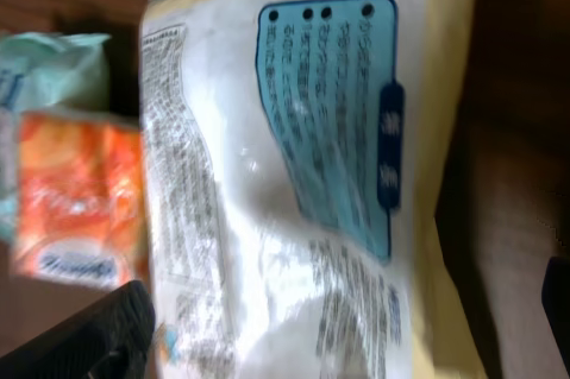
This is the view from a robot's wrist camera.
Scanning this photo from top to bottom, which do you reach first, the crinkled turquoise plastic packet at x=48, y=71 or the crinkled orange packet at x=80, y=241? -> the crinkled turquoise plastic packet
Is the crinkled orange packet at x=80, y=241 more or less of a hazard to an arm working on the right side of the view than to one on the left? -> less
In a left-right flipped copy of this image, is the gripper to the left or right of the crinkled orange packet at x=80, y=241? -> left
